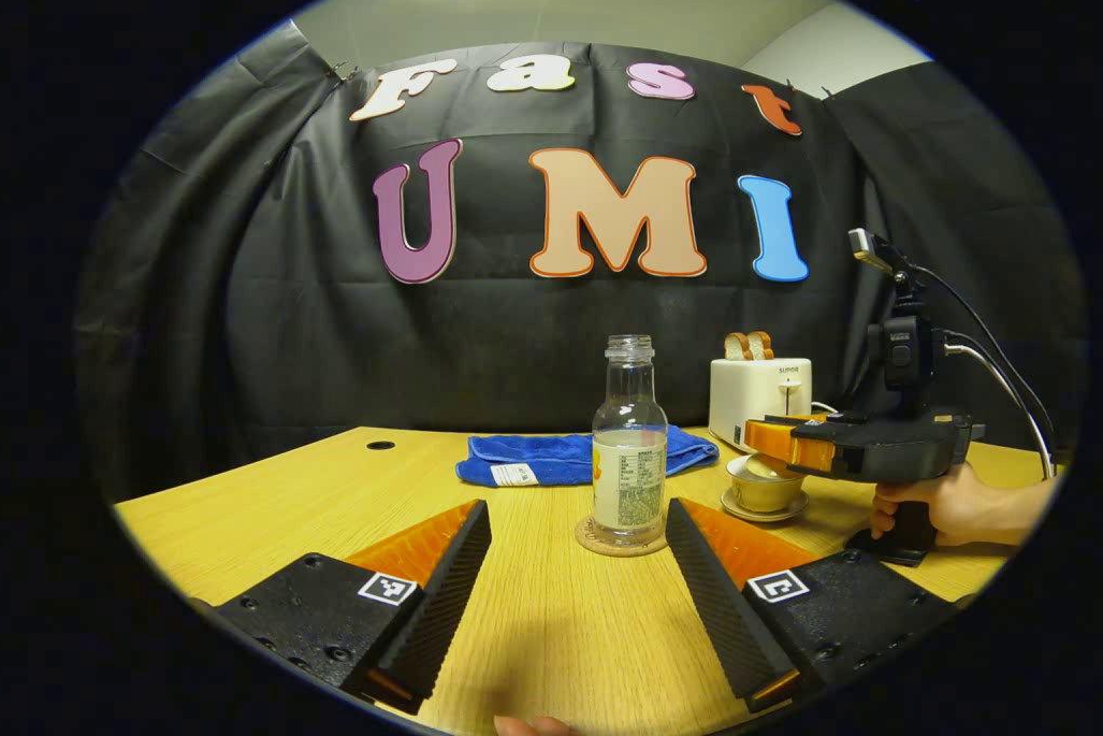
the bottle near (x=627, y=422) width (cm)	5.3
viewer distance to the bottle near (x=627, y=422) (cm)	23.9
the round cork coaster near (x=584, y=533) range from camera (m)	0.278
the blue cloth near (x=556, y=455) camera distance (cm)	49.3
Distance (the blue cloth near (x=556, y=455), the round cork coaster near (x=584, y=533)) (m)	0.219
